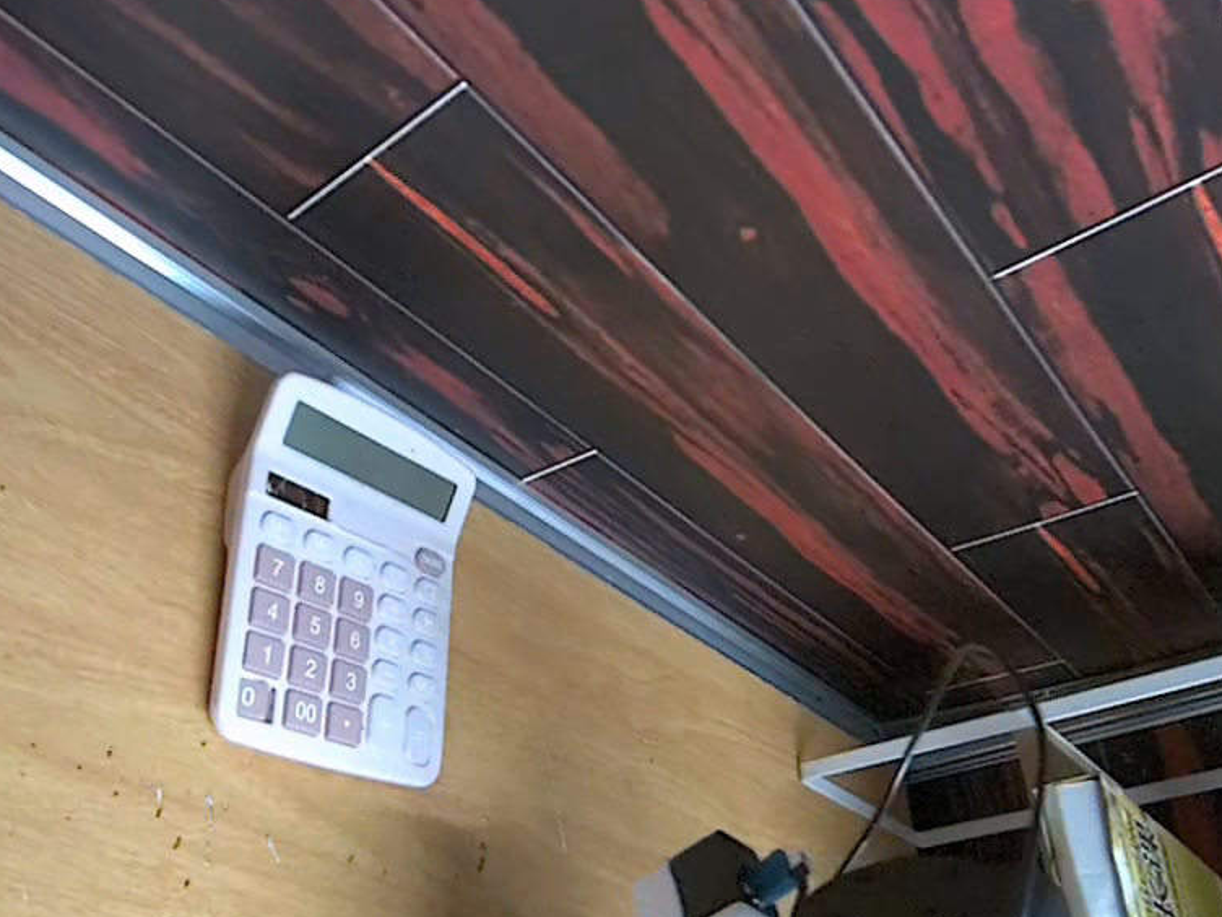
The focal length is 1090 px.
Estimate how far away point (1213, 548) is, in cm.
70.8
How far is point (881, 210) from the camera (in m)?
0.470
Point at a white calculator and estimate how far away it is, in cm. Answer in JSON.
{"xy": [345, 490], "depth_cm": 48.5}
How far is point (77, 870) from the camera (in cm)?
36.8
